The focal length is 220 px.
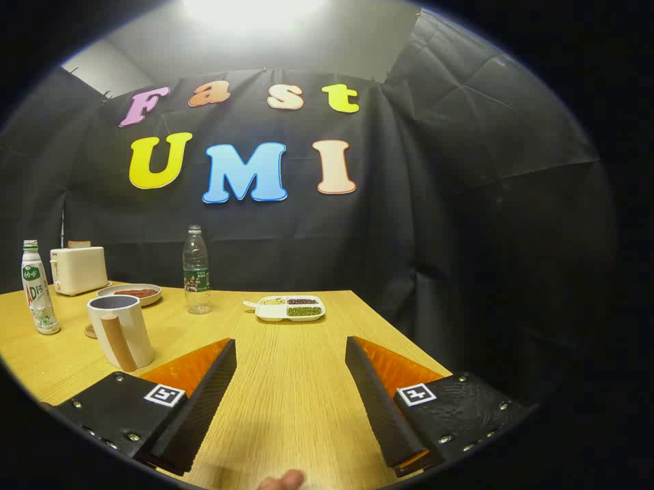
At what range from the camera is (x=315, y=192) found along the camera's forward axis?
0.870 meters

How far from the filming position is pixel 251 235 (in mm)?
822

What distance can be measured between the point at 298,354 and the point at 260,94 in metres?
1.218

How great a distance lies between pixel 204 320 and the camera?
0.402 m

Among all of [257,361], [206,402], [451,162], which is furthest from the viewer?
[451,162]

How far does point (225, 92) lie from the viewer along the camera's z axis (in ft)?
2.627

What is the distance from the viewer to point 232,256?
803 millimetres

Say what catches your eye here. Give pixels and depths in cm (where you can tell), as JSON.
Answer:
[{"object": "clear water bottle", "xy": [196, 271]}, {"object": "white juice bottle", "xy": [39, 289]}, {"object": "wooden table", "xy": [290, 408], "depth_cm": 16.4}, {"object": "plate", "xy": [129, 293]}, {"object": "white cup", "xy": [120, 331], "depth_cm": 16.1}, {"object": "divided tray", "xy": [290, 308], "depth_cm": 44.8}]

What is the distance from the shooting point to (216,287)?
2.569 ft

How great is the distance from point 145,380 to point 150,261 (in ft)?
3.025

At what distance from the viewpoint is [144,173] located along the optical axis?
2.314ft

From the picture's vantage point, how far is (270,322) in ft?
1.402

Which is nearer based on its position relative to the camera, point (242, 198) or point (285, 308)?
point (285, 308)

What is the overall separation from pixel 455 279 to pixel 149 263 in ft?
3.902

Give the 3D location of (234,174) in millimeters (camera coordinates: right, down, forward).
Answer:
(-364, -335, 811)

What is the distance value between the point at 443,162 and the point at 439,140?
10.4cm

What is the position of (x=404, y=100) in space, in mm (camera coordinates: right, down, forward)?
(390, -768, 782)

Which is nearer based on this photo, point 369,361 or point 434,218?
point 369,361
